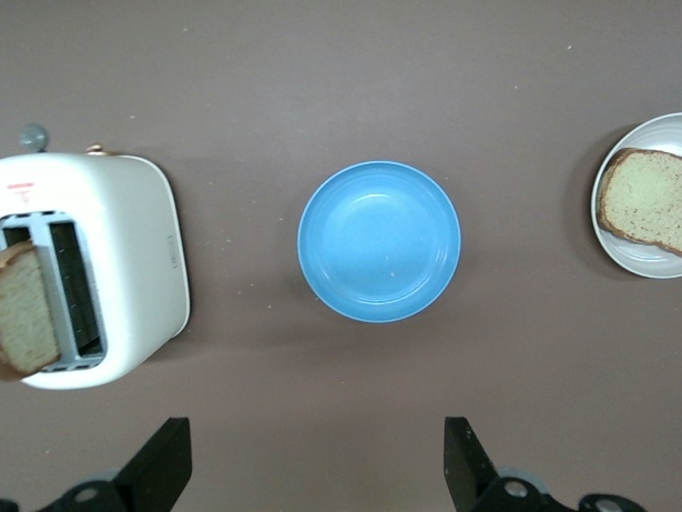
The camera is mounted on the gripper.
depth reading for the spot at pixel (133, 289): 41.2 centimeters
the spot at pixel (165, 27) distance from viewpoint: 50.4 centimeters
the spot at pixel (133, 289) ↔ the spot at pixel (464, 412) distance: 44.7 centimeters
the spot at pixel (464, 412) depth from viewpoint: 58.5 centimeters
measured depth of the spot at pixel (570, 222): 54.1 centimeters
depth of the spot at pixel (614, 153): 51.7 centimeters
